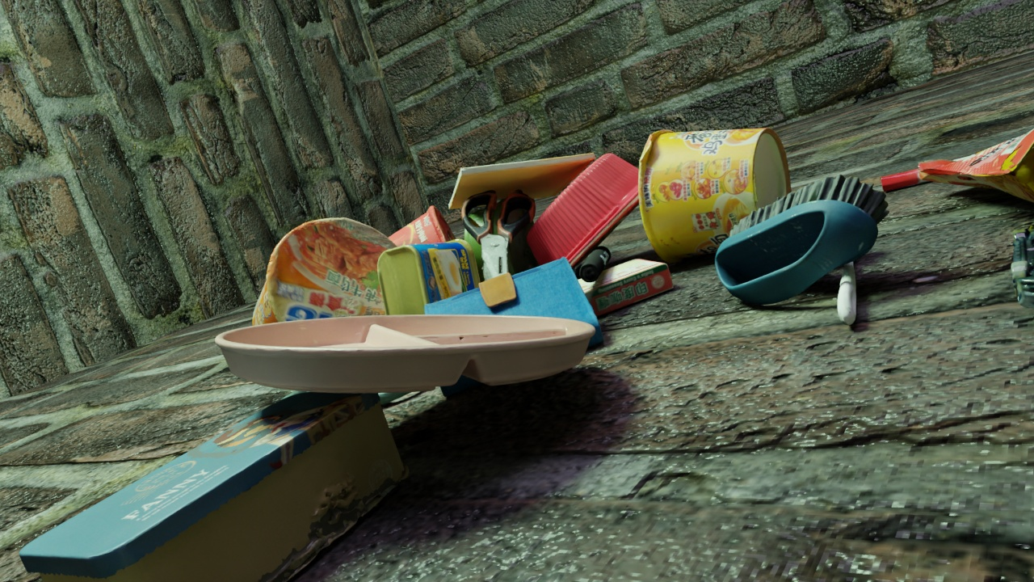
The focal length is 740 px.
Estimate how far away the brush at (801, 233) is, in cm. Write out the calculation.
Opposite edges: (722, 284), (881, 191)
Real span parallel to the image plane ~ 12.8 cm
Apparent span = sqrt((881 - 722)**2 + (284 - 191)**2) = 184 px
Distance from the camera = focal length * real span / apparent span = 740 * 12.8 / 184 = 51.5 cm
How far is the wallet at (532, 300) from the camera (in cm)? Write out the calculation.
Opposite edges: (441, 390), (603, 336)
Real span parallel to the image plane ~ 13.7 cm
Apparent span = sqrt((603 - 441)**2 + (390 - 336)**2) = 171 px
Distance from the camera = focal length * real span / apparent span = 740 * 13.7 / 171 = 59.3 cm
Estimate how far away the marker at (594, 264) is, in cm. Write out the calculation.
Opposite edges: (608, 248), (578, 278)
Real span parallel to the image plane ~ 3.9 cm
Apparent span = sqrt((608 - 578)**2 + (278 - 248)**2) = 42 px
Distance from the camera = focal length * real span / apparent span = 740 * 3.9 / 42 = 68.7 cm
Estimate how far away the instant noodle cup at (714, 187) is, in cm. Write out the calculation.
Opposite edges: (638, 189), (791, 189)
Real span parallel to the image plane ~ 15.1 cm
Apparent span = 791 - 638 = 153 px
Distance from the camera = focal length * real span / apparent span = 740 * 15.1 / 153 = 73.0 cm
